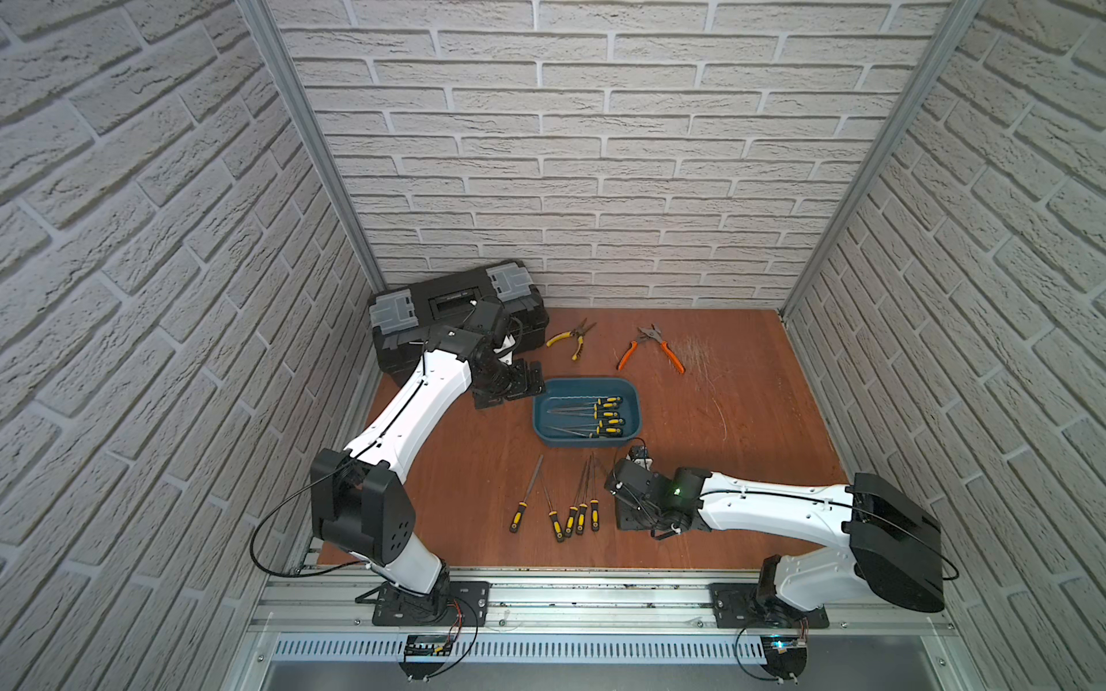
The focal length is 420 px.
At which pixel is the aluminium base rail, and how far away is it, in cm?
(571, 619), 75.0 cm
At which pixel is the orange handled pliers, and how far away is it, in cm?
(645, 335), 116.3 cm
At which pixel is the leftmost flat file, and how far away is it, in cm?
(516, 521), 83.8 cm
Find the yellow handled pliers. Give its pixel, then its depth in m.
(580, 330), 1.173 m
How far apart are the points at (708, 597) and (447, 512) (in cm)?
53.3
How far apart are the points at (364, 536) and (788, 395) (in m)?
0.985
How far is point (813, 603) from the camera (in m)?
0.604
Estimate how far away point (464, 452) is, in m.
0.946
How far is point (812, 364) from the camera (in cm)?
116.5
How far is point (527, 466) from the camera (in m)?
0.928
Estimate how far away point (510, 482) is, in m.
0.909
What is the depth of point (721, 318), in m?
1.226
